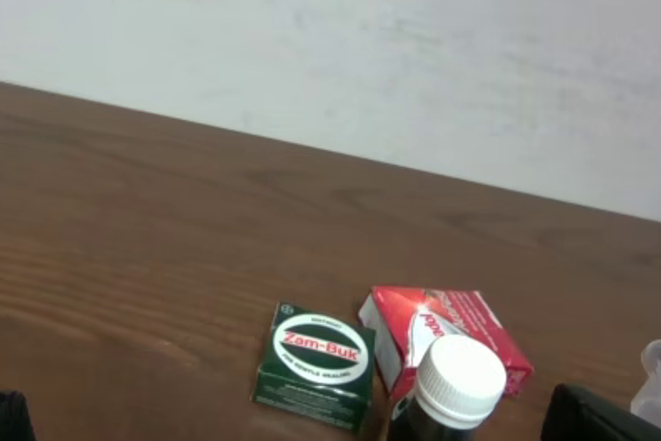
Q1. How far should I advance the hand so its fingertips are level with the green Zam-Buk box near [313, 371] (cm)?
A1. 15.7cm in the pointing direction.

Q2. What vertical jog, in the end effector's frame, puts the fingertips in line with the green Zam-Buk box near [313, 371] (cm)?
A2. The gripper should go 12.8cm down.

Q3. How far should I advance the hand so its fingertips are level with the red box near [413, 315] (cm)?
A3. 20.5cm in the pointing direction.

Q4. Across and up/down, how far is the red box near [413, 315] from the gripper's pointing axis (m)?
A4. Go 0.086m to the right and 0.125m down.

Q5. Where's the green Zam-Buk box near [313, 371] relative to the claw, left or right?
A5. My answer: right.

